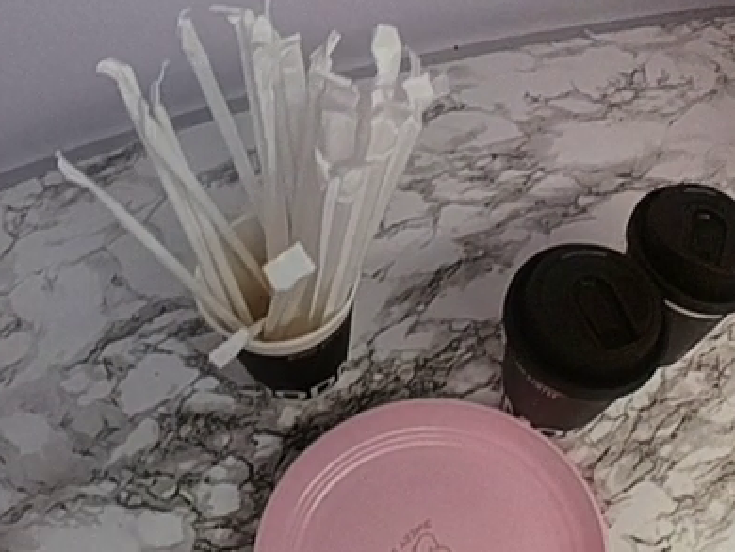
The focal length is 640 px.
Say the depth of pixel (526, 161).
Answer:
Somewhere near 52.2 centimeters.
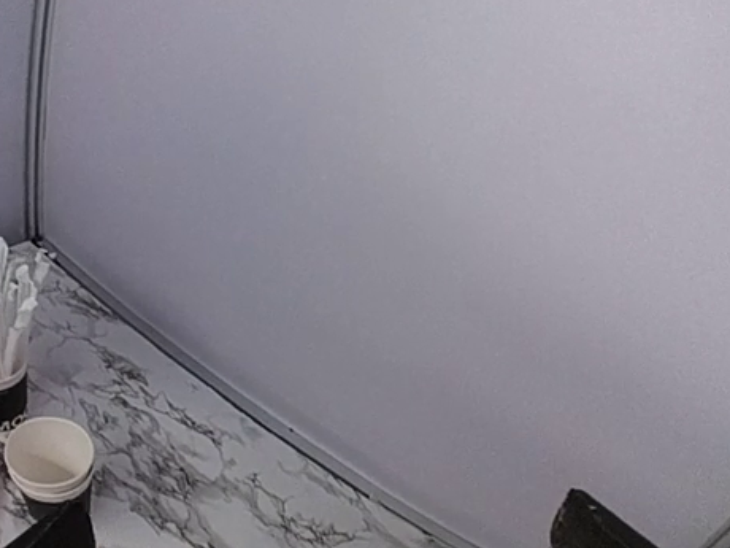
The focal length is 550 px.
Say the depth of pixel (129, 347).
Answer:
Somewhere near 76.7 centimeters.
